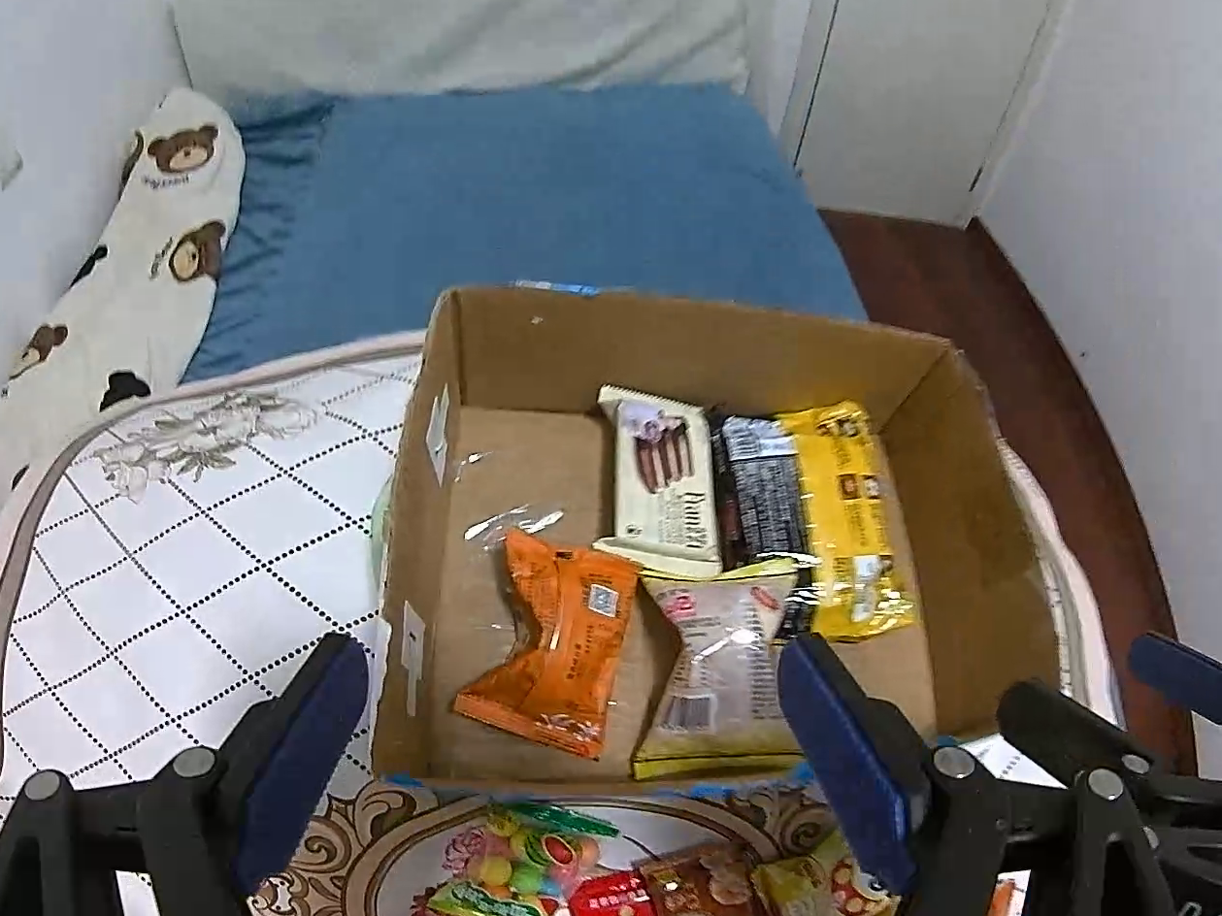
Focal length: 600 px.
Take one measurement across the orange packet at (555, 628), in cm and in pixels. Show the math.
Physical size: about 10.3 cm
Opposite edges: (523, 739), (580, 547)
Apparent size = sqrt((580 - 523)^2 + (739 - 547)^2) = 200 px
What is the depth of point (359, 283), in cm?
89.2
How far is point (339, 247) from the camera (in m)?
0.933
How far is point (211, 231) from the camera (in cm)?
90.7
